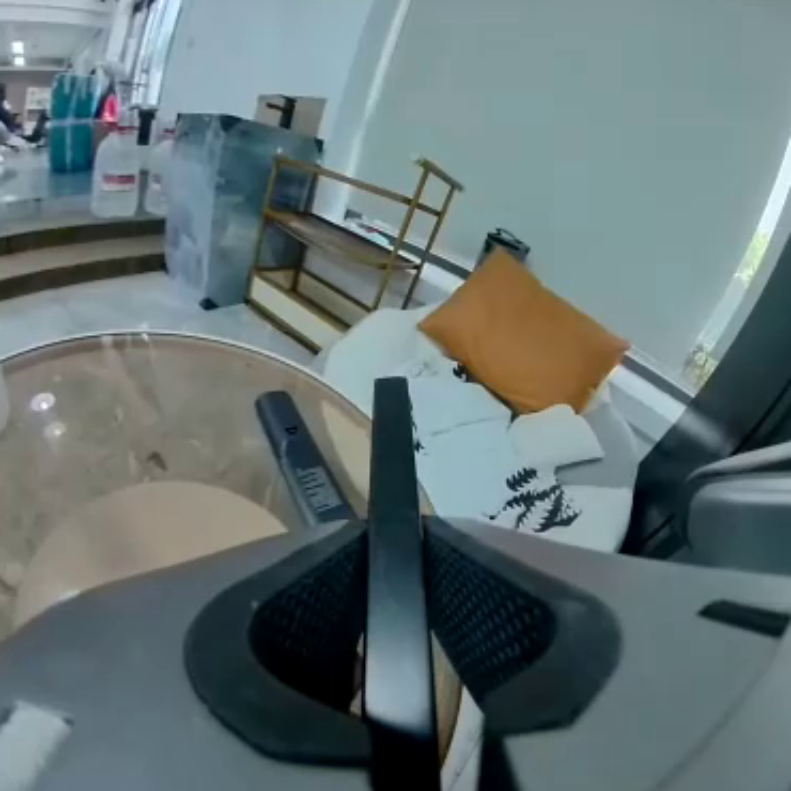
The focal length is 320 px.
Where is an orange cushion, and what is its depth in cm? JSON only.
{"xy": [514, 332], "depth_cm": 90.2}
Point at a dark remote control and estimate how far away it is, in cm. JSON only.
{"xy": [319, 497], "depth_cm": 27.7}
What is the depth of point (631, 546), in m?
0.570
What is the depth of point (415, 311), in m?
1.050
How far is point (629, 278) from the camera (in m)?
1.023
